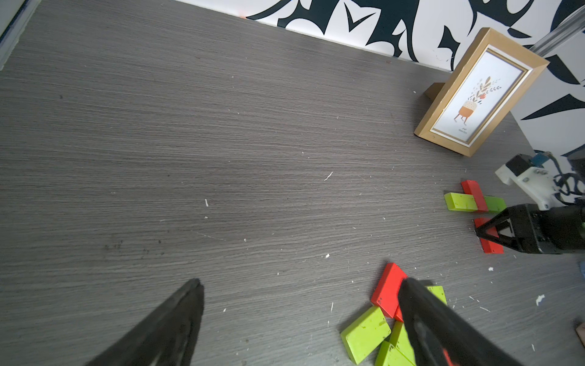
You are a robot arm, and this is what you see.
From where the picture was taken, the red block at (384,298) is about 0.272m away.
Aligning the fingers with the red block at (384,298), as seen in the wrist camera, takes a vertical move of 0.171m down.
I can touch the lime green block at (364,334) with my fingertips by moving 0.080m right, 0.184m down and 0.077m forward.
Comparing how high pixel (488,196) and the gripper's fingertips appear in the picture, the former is higher.
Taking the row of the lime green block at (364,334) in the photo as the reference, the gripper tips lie above it.
